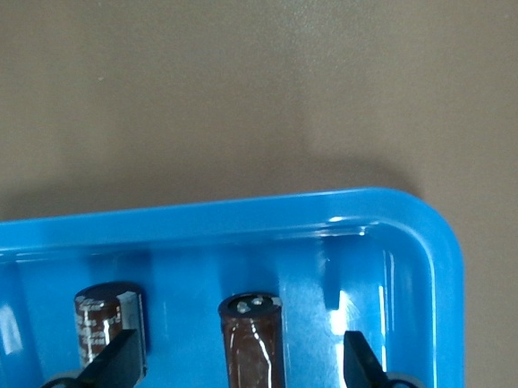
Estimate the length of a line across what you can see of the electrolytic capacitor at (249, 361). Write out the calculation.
Real size ≈ 2.5 cm
Edge pixels: (226, 363), (282, 359)
Size in pixels = sqrt((282 - 226)^2 + (363 - 359)^2) = 56 px
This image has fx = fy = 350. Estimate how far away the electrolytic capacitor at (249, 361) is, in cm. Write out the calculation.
Depth = focal length * real size / size in pixels = 350 * 2.5 / 56 = 15.6 cm
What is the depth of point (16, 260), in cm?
18.3
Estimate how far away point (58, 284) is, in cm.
18.5
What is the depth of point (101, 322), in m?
0.15
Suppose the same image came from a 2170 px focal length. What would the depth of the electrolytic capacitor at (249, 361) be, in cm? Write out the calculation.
Depth = focal length * real size / size in pixels = 2170 * 2.5 / 56 = 96.9 cm
